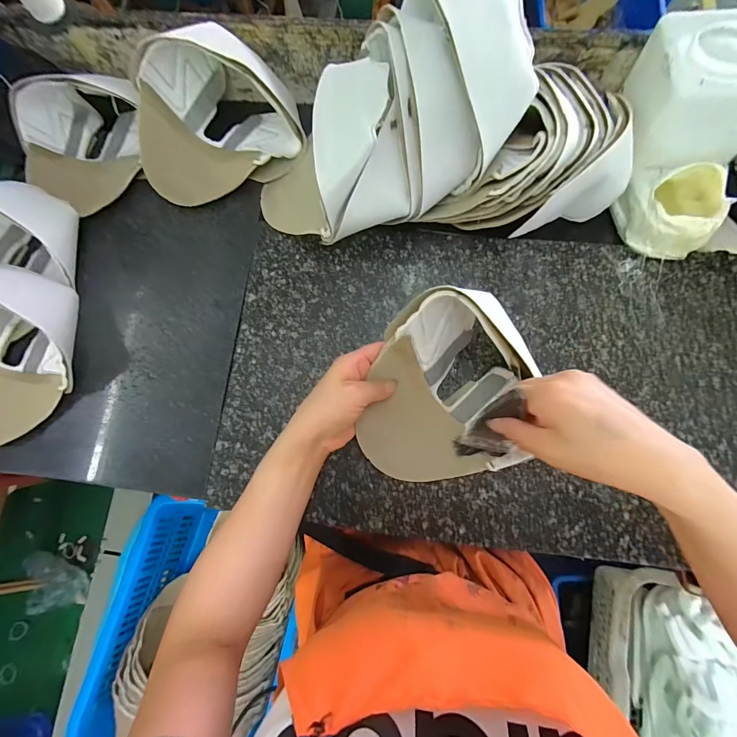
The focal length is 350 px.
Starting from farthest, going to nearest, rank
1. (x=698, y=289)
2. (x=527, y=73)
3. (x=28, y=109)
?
(x=28, y=109), (x=698, y=289), (x=527, y=73)

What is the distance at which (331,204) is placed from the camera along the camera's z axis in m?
0.35

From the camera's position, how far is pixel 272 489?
314mm

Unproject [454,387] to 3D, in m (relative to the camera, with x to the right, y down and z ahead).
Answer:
(0.097, 0.021, 0.391)

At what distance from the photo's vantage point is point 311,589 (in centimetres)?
43.4

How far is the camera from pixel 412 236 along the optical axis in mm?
430

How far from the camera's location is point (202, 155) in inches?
17.14

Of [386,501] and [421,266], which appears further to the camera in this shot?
[421,266]

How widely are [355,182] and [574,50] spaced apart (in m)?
0.30

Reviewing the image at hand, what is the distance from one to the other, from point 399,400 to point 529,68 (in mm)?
323

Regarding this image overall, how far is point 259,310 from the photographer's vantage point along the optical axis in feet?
1.38

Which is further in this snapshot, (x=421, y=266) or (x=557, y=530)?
(x=421, y=266)

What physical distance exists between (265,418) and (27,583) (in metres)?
1.31

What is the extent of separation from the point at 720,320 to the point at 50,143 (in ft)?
2.78

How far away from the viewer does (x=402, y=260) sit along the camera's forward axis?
424 mm

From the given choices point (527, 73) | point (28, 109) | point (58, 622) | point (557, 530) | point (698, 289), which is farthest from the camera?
point (58, 622)

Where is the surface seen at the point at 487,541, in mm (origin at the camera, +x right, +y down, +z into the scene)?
(122, 178, 358)

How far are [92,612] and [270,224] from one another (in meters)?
1.01

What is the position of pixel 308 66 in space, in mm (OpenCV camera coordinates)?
(-76, -382, 442)

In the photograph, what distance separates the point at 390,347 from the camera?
34.4cm

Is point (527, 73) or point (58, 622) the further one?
point (58, 622)

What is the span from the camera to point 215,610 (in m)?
0.29

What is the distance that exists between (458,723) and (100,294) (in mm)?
539
